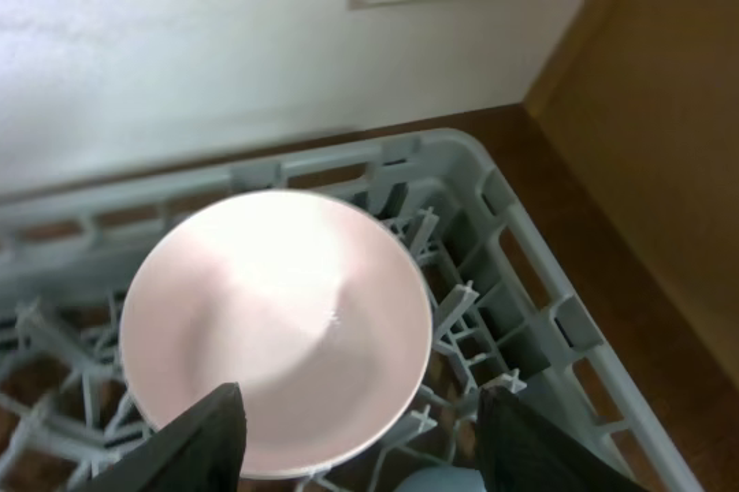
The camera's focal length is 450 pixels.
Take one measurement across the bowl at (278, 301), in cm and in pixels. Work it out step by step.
Actual span: about 12.7 cm
Opposite edges: (147, 257), (408, 402)
Apparent span = sqrt((408 - 147)^2 + (402 - 257)^2) = 299 px
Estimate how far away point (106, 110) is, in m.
0.305
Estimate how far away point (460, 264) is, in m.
0.340
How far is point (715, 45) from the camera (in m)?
0.329
